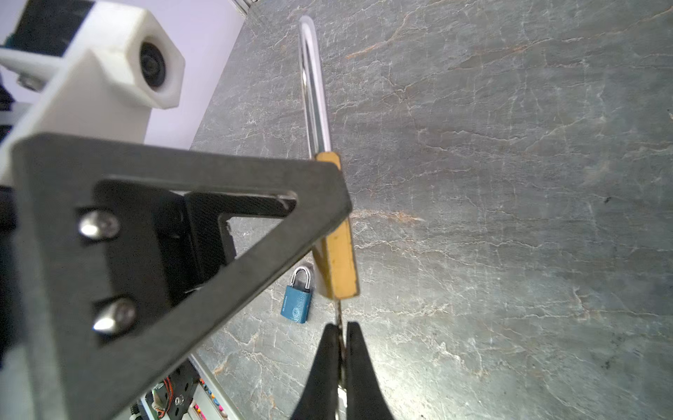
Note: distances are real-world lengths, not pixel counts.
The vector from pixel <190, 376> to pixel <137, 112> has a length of 0.41 m.
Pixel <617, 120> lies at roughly 0.20 m from the camera.
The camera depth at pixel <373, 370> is 0.06 m.
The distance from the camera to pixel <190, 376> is 0.36 m.
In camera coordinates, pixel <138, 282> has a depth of 0.06 m.
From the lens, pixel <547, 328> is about 0.19 m away.
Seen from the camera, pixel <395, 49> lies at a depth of 0.34 m.
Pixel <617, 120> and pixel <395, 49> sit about 0.25 m from each other.
